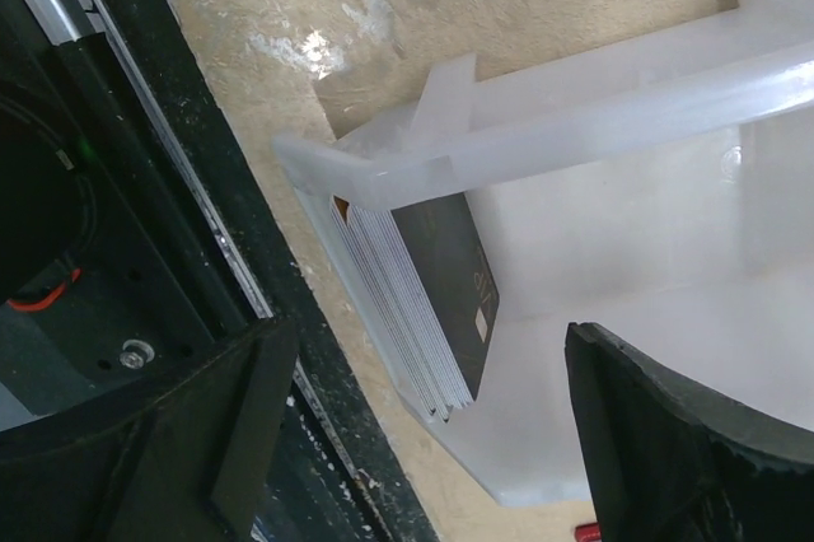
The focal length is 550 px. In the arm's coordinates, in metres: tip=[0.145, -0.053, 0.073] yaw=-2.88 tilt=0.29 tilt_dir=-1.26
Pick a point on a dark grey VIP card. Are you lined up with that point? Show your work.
Dark grey VIP card: at (435, 224)
Going straight down, the gripper lands at: (431, 303)
Offset right in the image ~ 0.000 m
Offset up in the image ~ 0.013 m
Image right, in the arm's axes = (cos(yaw), sin(yaw)) = (cos(-2.88), sin(-2.88)) = (-0.966, -0.259)
Image up, in the arm's axes = (-sin(yaw), cos(yaw)) = (0.259, -0.966)
Move = offset right * image right + offset up * image up = 0.000 * (-0.966, -0.259) + 0.013 * (0.259, -0.966) = (0.003, -0.013) m
Target = tip + move = (0.145, -0.053) + (0.003, -0.013) = (0.148, -0.066) m
Distance to move = sqrt(0.003**2 + (-0.013)**2) = 0.013 m
Lined up (within 0.02 m)? 0.013 < 0.02, so yes
